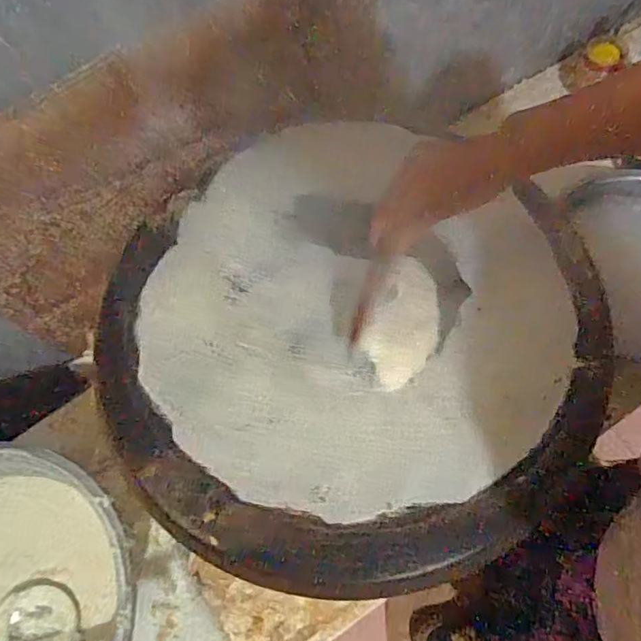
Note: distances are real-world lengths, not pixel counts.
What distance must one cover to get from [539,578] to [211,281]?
0.421 m

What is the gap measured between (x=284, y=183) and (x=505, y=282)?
0.914 ft

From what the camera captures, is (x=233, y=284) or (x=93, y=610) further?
(x=93, y=610)

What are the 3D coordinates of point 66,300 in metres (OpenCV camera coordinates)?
(-0.388, -0.030, 0.813)

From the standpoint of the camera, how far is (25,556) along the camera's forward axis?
65.7 cm

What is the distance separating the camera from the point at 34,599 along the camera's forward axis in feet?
2.110

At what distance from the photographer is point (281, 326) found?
1.695 ft

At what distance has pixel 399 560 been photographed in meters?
0.422

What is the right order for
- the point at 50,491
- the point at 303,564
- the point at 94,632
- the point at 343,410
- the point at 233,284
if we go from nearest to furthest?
the point at 303,564, the point at 343,410, the point at 233,284, the point at 94,632, the point at 50,491

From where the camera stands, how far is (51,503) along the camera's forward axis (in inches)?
26.93

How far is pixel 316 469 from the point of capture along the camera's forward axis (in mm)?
459

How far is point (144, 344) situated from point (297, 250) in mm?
187

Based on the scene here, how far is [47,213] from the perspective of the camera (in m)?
0.665

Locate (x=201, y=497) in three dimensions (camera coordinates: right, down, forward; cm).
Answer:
(-10.5, 16.0, 46.2)

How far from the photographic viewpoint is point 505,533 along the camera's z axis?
0.422 meters

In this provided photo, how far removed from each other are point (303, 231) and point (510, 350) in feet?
0.834

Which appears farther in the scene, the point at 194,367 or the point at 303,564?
the point at 194,367

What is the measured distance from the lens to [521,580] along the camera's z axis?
16.10 inches

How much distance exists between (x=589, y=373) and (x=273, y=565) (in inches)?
13.52

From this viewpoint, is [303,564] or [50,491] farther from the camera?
[50,491]

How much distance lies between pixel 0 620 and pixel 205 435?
15.74 inches

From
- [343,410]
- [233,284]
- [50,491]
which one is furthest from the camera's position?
[50,491]

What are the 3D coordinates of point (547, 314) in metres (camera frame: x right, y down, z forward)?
(0.236, -0.006, 0.499)
